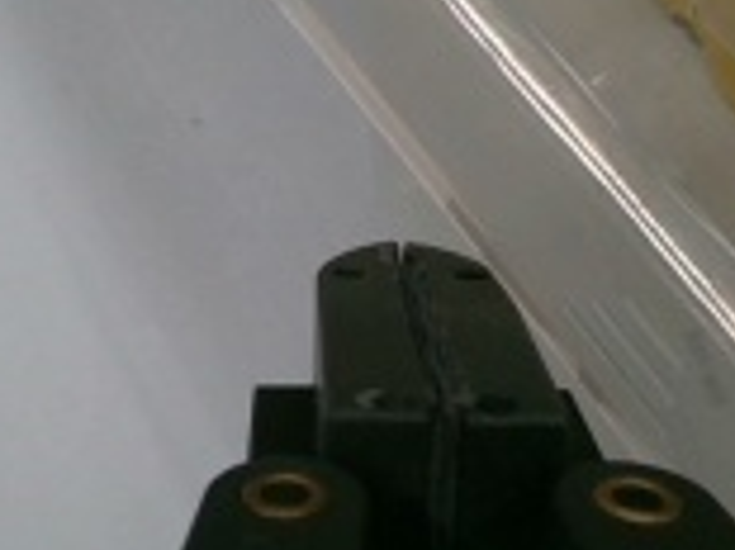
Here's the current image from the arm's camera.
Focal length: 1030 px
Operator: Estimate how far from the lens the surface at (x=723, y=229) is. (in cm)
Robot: 19.5 cm.
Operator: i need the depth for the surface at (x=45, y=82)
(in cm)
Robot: 21.6 cm.
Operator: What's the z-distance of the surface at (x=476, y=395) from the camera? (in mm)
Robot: 84 mm.
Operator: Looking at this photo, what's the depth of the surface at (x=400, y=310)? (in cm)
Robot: 9.9 cm.
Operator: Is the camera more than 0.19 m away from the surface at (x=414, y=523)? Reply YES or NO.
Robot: NO.
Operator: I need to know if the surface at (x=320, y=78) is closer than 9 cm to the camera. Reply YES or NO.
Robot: NO.
